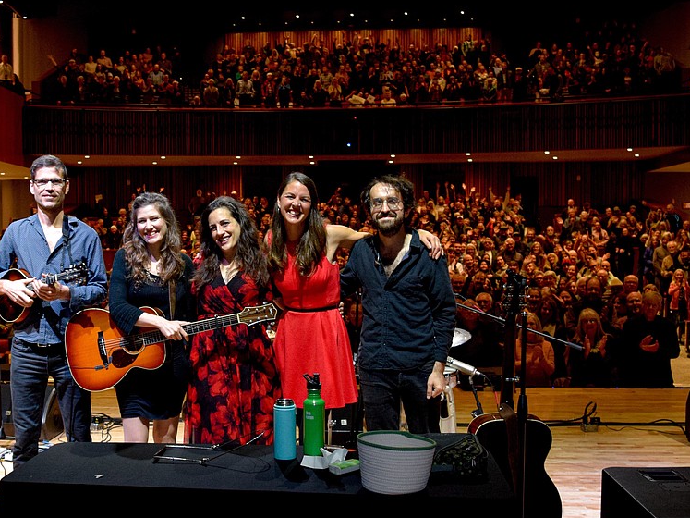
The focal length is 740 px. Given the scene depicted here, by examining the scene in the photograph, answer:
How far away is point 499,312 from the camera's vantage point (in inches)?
285

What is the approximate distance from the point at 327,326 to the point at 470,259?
6.60m

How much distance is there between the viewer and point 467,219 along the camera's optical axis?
12.9 m

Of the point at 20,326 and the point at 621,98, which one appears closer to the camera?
the point at 20,326

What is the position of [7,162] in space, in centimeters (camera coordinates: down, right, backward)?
(-180, -630, -1339)

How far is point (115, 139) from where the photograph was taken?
14.5 metres

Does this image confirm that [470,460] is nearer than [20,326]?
Yes

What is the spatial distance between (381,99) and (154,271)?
12.0 m

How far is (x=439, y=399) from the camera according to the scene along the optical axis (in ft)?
13.5

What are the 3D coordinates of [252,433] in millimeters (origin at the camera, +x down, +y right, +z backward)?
(672, -358, -2854)

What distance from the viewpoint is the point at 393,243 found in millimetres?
3021

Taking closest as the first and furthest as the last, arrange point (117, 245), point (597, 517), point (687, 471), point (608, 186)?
point (687, 471) → point (597, 517) → point (117, 245) → point (608, 186)

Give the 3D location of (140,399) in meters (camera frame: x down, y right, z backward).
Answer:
(0.57, -0.83, -2.97)

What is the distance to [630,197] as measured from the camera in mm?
18098

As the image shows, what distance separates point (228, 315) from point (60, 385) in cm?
82

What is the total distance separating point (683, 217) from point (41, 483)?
56.8ft

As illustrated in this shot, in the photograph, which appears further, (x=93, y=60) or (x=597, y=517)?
(x=93, y=60)

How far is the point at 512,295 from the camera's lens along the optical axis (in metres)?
2.72

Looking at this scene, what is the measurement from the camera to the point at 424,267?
9.73 feet

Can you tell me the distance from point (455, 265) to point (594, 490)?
504 cm

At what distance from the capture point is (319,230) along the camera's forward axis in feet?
9.84

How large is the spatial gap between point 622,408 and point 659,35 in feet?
47.2

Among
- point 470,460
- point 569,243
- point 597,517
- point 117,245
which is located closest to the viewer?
point 470,460
